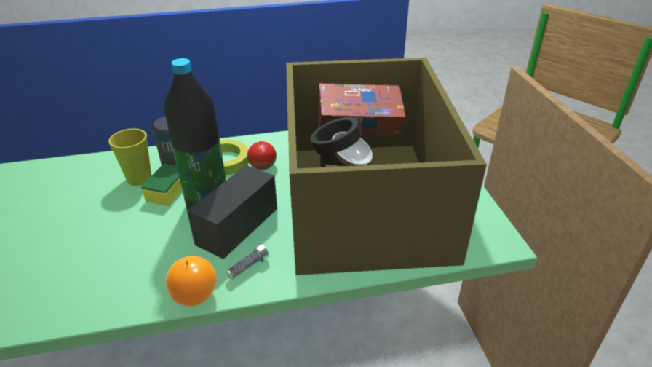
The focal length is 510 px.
<question>what depth is the sponge near <162, 186> at</question>
<answer>approximately 102.6 centimeters</answer>
<question>Depth of the bowl near <354, 153> from the viewer?</question>
<answer>approximately 102.3 centimeters</answer>
<question>How far from the camera would you say the cup near <132, 155> is?</question>
<answer>approximately 103.8 centimeters</answer>
<question>Can you tell if the box near <363, 105> is closer to the camera than point <399, 229>? Yes or no?</question>
<answer>no</answer>
<question>Judging from the image, how far is the sponge near <162, 186> from point <399, 229>?</question>
<answer>approximately 49.7 centimeters</answer>
<question>depth of point <444, 312></question>
<answer>approximately 183.8 centimeters</answer>
